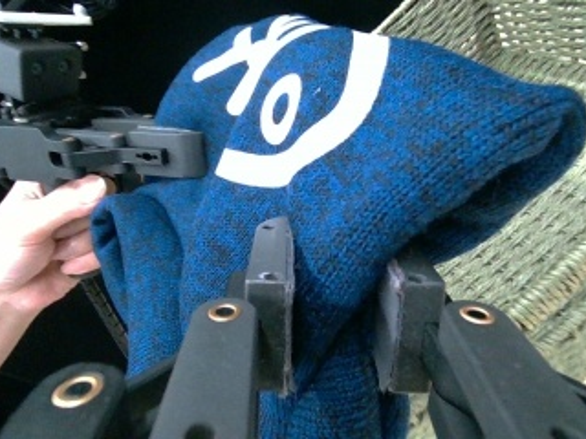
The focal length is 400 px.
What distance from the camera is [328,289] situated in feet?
0.266

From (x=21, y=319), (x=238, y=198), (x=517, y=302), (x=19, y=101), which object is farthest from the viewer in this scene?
(x=21, y=319)

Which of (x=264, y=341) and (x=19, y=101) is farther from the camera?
(x=19, y=101)

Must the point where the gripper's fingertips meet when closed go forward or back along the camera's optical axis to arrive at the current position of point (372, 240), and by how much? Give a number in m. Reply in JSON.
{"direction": "back", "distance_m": 0.035}

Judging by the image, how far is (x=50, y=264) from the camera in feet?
0.830

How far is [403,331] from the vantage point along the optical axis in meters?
0.073

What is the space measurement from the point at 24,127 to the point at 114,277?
3.63 inches

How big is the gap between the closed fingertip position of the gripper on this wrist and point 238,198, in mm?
26

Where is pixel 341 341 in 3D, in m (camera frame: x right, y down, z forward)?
(0.010, 0.026, 0.086)

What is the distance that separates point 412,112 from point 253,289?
46mm

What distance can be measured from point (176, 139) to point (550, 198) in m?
0.275

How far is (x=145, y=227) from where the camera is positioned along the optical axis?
189 mm

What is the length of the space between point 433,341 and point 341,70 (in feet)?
0.210

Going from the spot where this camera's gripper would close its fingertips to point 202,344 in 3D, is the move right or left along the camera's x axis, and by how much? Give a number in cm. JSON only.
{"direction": "left", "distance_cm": 2.0}

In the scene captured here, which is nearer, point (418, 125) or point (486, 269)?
point (418, 125)

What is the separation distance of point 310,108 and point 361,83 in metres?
0.014

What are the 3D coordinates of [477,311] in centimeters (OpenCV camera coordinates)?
(3.2, 1.6, 6.9)

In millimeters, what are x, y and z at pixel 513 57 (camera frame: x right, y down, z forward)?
(224, -165, 405)

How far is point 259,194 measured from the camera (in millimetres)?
107

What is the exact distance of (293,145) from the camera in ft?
0.329

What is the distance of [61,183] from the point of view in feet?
0.701

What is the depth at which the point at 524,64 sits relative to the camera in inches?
15.43

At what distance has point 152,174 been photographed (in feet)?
0.707

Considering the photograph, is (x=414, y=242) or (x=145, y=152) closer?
(x=414, y=242)

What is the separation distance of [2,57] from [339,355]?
0.246m

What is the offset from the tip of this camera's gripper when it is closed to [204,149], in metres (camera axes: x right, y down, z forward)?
(-0.053, -0.043, 0.092)

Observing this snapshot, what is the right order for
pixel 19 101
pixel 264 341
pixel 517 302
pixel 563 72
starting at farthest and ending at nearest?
pixel 563 72, pixel 19 101, pixel 517 302, pixel 264 341
